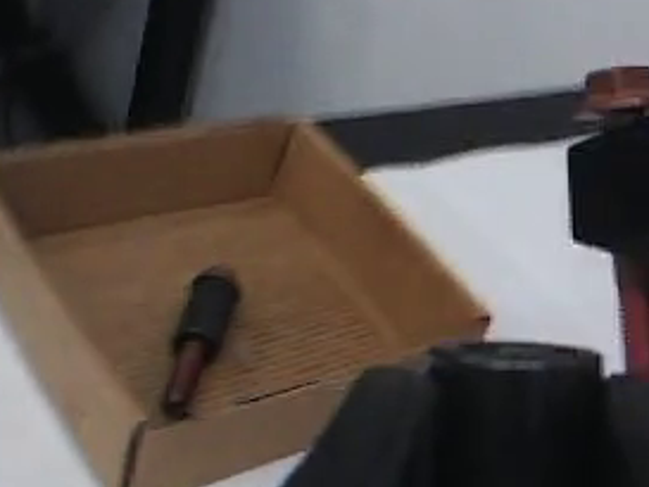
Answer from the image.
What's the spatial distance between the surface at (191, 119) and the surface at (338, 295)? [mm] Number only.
1160

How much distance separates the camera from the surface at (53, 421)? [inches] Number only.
17.3

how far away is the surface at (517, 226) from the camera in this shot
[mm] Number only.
609

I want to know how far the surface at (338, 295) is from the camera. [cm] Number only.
52.6

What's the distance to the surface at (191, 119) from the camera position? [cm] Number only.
165.4

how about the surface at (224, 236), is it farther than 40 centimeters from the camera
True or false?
True.

